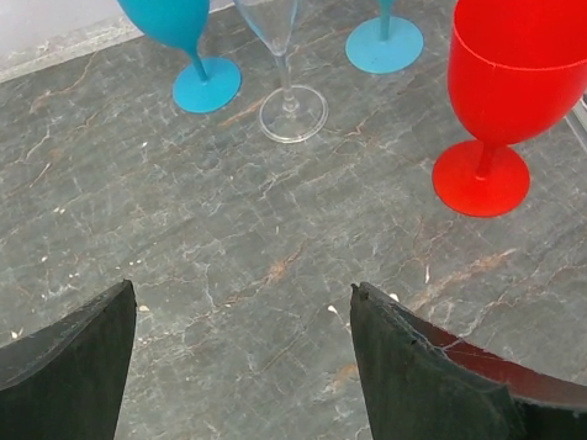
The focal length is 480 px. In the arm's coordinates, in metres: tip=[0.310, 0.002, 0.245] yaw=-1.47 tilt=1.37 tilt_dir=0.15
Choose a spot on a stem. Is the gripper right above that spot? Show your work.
Stem: pixel (291, 104)
Going straight down, the gripper lands at: (315, 408)
Gap right in the picture ≈ -0.004 m
Gap up in the picture ≈ 0.283 m
Picture right, in the arm's axes = (cos(yaw), sin(yaw)) = (cos(-1.47), sin(-1.47)) = (0.101, -0.995)
Picture up, in the arm's axes = (-sin(yaw), cos(yaw)) = (0.995, 0.101)
Move = gap right × picture right + gap up × picture up = -0.004 × (0.101, -0.995) + 0.283 × (0.995, 0.101) = (0.281, 0.033) m
Target = tip + move = (0.310, 0.002) + (0.281, 0.033) = (0.591, 0.035) m
Length of the move = √(0.281² + 0.033²) = 0.283 m
Lined up (within 0.02 m)? 0.283 ≥ 0.02, so no
